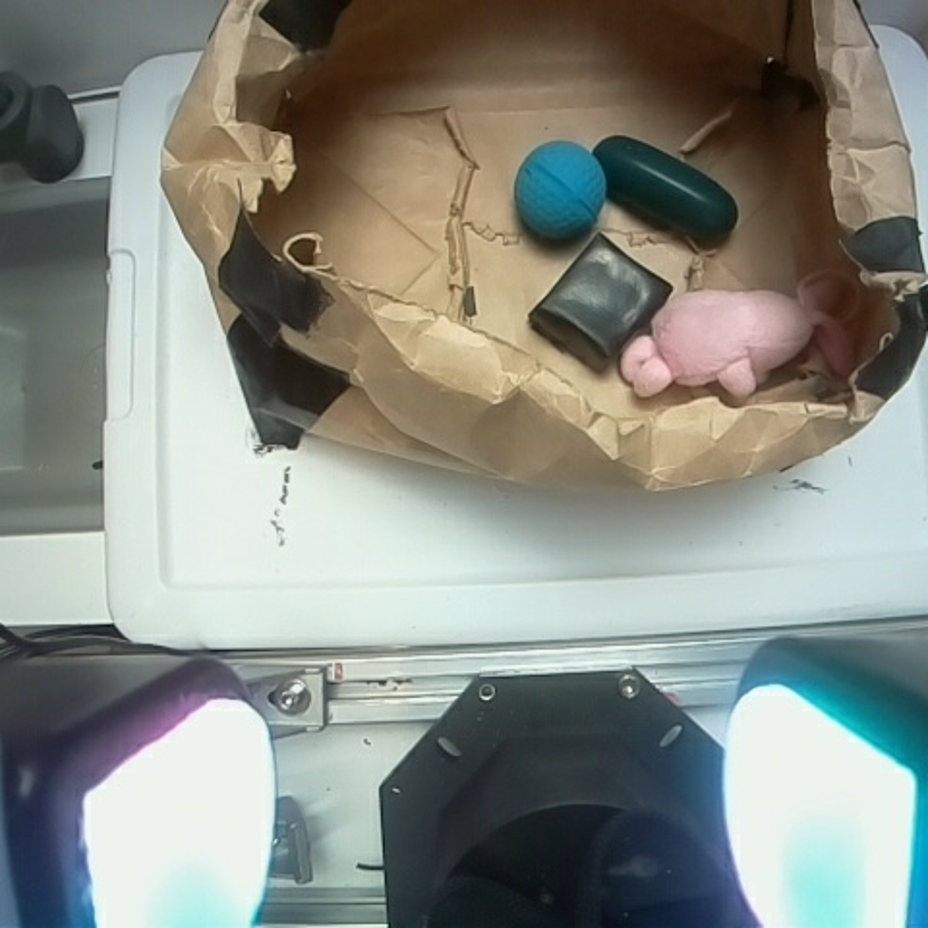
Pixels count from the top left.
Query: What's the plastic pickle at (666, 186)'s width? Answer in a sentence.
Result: The estimated width of the plastic pickle at (666, 186) is 30 mm.
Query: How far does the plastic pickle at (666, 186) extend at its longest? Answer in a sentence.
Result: The object referred to as the plastic pickle at (666, 186) is roughly 70 mm long.
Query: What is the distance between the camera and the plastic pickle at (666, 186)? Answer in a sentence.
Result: The distance between the camera and the plastic pickle at (666, 186) comes out to 282 mm.
